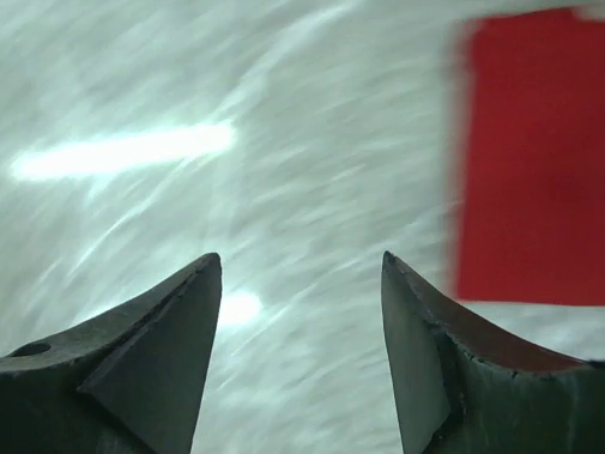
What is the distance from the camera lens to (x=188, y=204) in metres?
0.393

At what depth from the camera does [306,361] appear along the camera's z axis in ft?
1.349

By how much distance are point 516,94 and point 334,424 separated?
315 millimetres

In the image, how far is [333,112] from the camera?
14.68 inches

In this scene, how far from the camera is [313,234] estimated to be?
39.1cm

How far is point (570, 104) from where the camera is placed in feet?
1.126

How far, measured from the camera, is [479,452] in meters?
0.065

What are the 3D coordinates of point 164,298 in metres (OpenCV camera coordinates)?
(-0.030, 0.016, 0.105)

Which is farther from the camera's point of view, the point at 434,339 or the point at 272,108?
the point at 272,108

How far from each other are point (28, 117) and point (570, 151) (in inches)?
17.06

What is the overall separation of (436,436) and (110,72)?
382mm

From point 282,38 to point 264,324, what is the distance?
0.772ft

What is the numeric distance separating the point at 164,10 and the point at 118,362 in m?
0.358

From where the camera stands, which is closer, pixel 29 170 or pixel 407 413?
pixel 407 413

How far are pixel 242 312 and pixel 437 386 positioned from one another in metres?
0.340

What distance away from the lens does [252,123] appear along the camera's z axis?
1.241ft

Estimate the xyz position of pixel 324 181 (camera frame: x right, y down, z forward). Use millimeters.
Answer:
(18, -37, 383)

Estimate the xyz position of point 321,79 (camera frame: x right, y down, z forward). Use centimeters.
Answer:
(1.5, -11.7, 36.9)

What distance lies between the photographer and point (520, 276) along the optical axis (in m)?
0.371

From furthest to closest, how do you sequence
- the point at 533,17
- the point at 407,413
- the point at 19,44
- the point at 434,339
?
the point at 19,44 → the point at 533,17 → the point at 407,413 → the point at 434,339

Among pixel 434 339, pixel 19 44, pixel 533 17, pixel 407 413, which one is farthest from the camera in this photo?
pixel 19 44

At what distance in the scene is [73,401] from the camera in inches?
2.52

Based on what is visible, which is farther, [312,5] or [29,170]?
[29,170]
